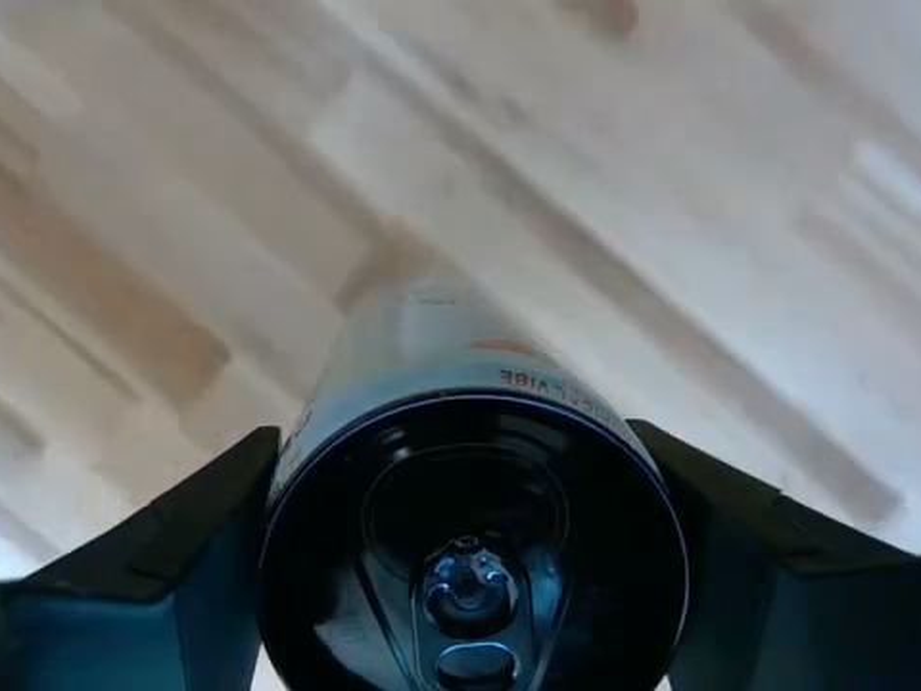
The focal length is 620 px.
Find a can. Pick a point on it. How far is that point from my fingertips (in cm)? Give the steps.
Where the fingertips would meet: pixel (439, 460), depth ≈ 11.0 cm
Can: pixel (474, 567), depth ≈ 7.0 cm
Forward = object depth - fingertip depth = 7.0 - 11.0 = -4.0 cm
Right of the fingertips ≈ 0.0 cm
Down from the fingertips ≈ 0.5 cm
Total distance = sqrt(forward^2 + right^2 + down^2) = sqrt((-4.0)^2 + 0.0^2 + 0.5^2) = 4.0 cm
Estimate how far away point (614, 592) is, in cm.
6.3
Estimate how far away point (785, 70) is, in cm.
22.6
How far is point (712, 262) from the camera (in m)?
0.24
